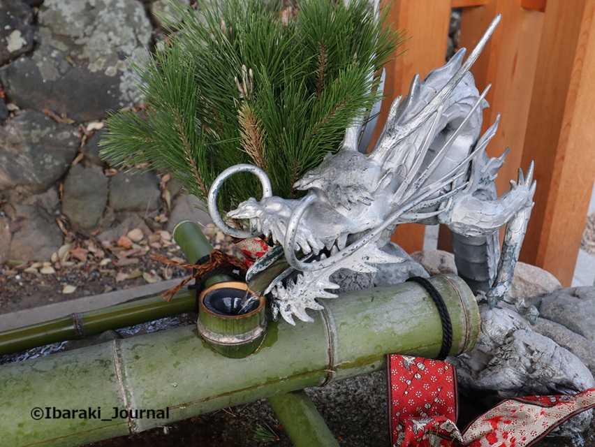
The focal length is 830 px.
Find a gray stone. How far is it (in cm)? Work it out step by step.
Pixel: (84, 195)
Opposite edges: (82, 228), (87, 166)
Apparent span = √((87 − 82)² + (228 − 166)²) = 62 px
Actual span ≈ 15.3 cm
Depth = focal length × actual span / apparent span = 830 × 15.3 / 62 = 204.8 cm
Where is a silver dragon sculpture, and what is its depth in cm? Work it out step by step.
Pixel: (392, 194)
Opposite edges: (247, 275), (507, 149)
Apparent span = √((507 − 247)² + (275 − 149)²) = 289 px
Actual span ≈ 35.6 cm
Depth = focal length × actual span / apparent span = 830 × 35.6 / 289 = 102.2 cm
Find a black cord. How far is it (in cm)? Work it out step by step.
Pixel: (442, 316)
Opposite edges: (424, 278), (447, 355)
Apparent span = √((447 − 424)² + (355 − 278)²) = 80 px
Actual span ≈ 10.5 cm
Depth = focal length × actual span / apparent span = 830 × 10.5 / 80 = 108.9 cm
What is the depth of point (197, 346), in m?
0.990
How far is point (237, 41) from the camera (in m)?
0.972
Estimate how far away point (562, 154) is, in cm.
147.9
